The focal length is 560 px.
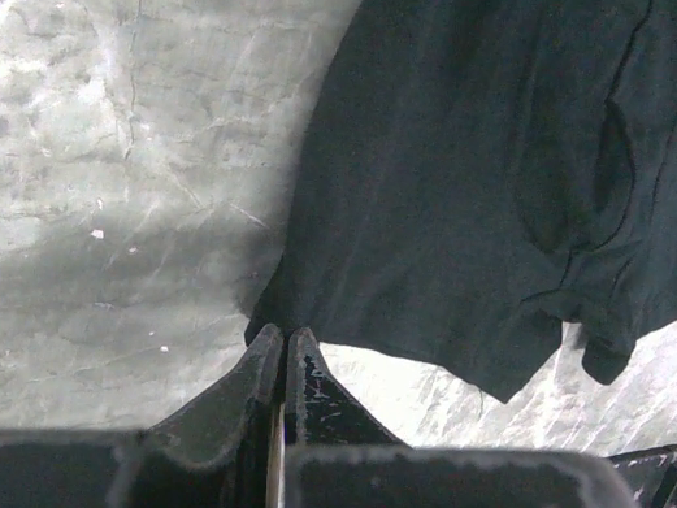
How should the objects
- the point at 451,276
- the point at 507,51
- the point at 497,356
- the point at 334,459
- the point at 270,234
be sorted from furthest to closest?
the point at 497,356 > the point at 451,276 > the point at 507,51 > the point at 270,234 > the point at 334,459

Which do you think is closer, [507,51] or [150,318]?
[150,318]

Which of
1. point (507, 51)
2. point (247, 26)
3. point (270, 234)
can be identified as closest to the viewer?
point (247, 26)

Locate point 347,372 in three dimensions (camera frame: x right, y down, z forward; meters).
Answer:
(0.003, 0.047, 0.224)

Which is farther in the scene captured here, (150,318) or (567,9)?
(567,9)

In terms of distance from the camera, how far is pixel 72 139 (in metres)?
0.144

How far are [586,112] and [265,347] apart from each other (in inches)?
7.22

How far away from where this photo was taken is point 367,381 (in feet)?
0.758

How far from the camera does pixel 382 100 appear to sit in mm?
184

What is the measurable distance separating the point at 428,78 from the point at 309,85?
4.4cm

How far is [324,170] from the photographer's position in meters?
0.182

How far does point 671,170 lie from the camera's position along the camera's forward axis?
0.278 meters

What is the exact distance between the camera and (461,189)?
0.220m

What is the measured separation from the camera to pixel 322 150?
7.08 inches

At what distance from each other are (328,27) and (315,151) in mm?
37

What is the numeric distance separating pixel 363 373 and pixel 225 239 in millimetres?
87

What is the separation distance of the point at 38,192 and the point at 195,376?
79 mm

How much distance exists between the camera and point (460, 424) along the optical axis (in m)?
0.274

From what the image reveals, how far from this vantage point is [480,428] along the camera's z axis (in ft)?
0.932

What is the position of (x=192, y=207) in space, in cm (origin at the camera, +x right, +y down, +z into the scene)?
(-4.4, -1.4, 16.8)

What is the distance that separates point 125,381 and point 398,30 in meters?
0.141

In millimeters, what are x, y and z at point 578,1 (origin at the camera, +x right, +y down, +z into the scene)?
(92, -96, 220)

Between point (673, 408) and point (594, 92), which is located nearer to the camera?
point (594, 92)
